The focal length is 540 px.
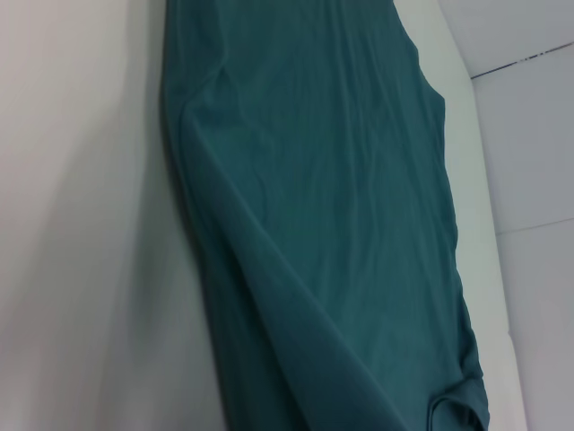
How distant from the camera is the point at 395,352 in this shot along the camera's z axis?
0.420m

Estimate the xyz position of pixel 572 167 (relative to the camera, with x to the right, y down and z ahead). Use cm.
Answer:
(52.2, -9.3, 98.7)

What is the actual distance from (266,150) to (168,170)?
85 millimetres

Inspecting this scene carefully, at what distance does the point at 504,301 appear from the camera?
0.931 metres

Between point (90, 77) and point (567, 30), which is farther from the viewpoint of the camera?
point (567, 30)

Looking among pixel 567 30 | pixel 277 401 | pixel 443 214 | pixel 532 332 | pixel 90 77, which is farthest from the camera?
pixel 567 30

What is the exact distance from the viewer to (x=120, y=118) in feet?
0.727

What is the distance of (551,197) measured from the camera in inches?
38.78

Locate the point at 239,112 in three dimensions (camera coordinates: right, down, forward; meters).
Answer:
(-0.022, -0.057, 0.290)

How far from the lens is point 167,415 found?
8.13 inches

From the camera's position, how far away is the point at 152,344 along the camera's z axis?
0.208 metres

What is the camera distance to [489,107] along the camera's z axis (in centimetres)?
114.3

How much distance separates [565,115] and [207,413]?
1029mm

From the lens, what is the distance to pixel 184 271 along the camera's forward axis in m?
0.233

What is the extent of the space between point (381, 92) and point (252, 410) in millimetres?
394

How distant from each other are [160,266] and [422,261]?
372mm

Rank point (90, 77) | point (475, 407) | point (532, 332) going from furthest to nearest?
point (532, 332) → point (475, 407) → point (90, 77)

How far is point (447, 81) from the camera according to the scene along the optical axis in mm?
924

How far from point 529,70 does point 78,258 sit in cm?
114.7

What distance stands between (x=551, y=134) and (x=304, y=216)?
0.872m

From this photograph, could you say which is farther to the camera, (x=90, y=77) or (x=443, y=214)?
(x=443, y=214)

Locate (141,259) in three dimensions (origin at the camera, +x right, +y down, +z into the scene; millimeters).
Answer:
(-54, 16, 213)

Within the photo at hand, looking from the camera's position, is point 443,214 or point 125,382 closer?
point 125,382
